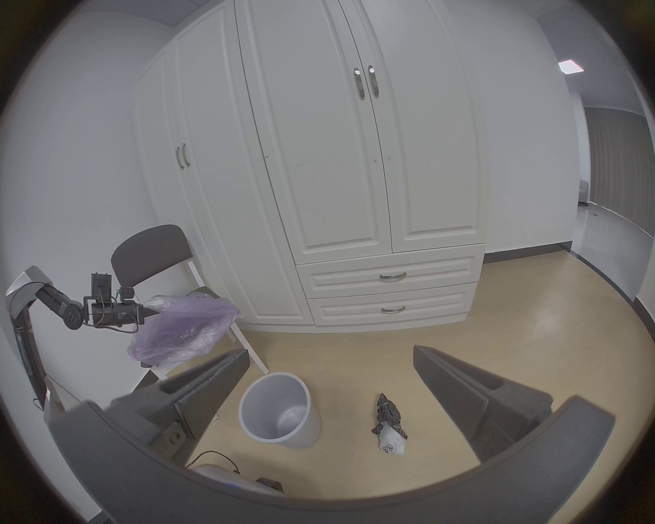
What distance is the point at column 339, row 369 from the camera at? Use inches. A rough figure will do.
About 29 in.
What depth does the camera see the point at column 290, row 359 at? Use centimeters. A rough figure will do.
About 82 cm.
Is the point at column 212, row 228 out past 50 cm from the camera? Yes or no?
Yes.
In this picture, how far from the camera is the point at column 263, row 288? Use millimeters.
About 847 mm.
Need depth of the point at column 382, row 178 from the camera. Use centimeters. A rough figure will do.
About 54 cm.
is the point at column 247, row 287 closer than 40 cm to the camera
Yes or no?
No.
